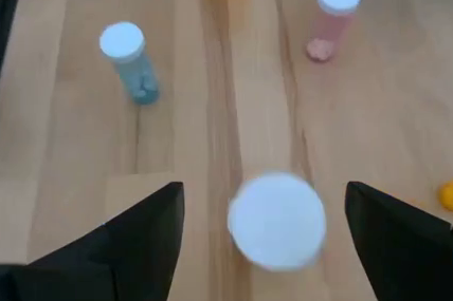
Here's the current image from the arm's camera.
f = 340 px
The blue-tinted bottle at (x=128, y=61) sits 13.7 centimetres from the gripper's fingertips.
Centering the tool tip on the white-capped bottle at (x=277, y=219) calls for a sideways translation of 1.1 centimetres right.
Seen from the hand camera, aiming at the white-capped bottle at (x=277, y=219) calls for a shift down.
Relative to the camera, the white-capped bottle at (x=277, y=219) sits at a depth of 15.7 centimetres.
